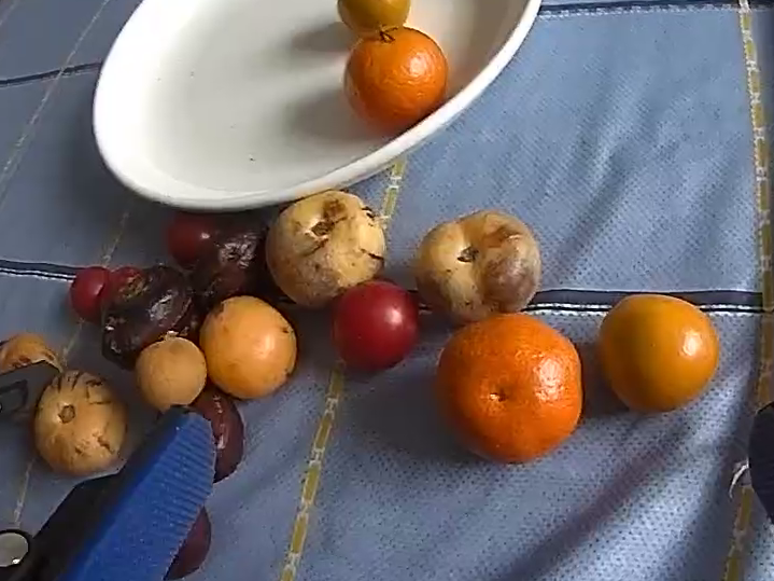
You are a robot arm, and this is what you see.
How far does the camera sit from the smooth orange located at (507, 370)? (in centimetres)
About 19.2 cm.

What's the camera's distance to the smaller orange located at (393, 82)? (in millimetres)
About 267 mm.

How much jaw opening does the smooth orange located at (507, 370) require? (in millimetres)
About 44 mm.

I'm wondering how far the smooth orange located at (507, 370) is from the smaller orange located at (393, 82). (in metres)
About 0.133 m.

